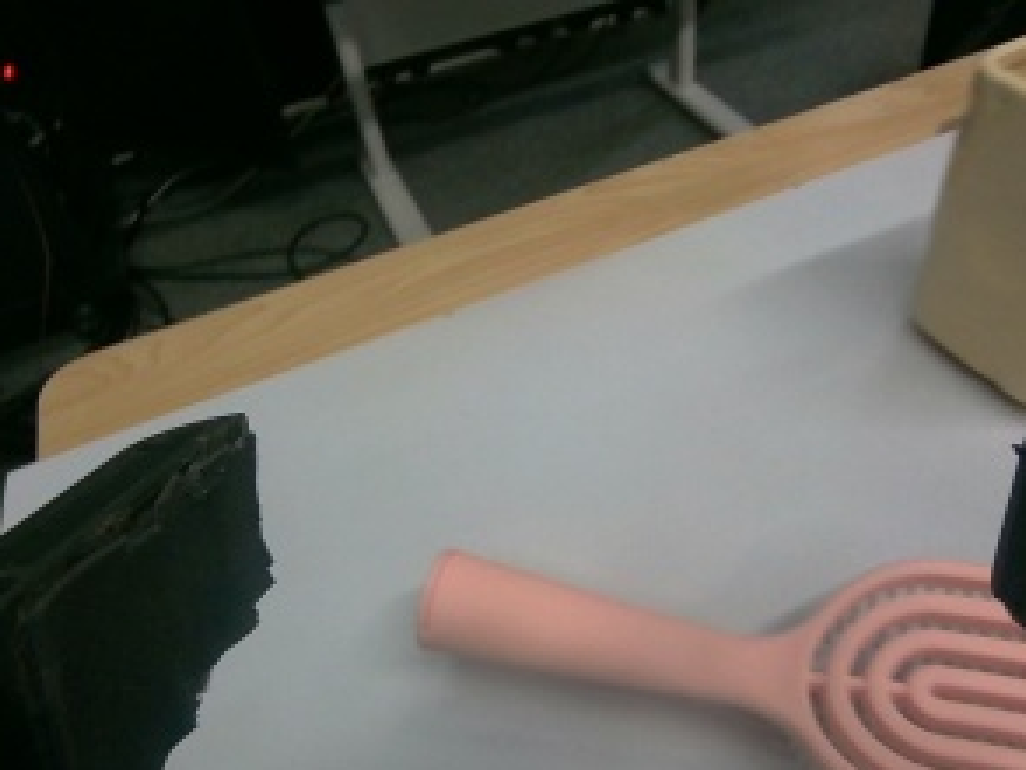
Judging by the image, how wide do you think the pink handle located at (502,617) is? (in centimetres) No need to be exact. 2
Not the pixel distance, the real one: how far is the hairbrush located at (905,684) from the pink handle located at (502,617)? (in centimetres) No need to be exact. 11
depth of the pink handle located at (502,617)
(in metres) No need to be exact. 0.21
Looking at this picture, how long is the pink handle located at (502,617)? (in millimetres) 99
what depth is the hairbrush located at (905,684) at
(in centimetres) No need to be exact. 19
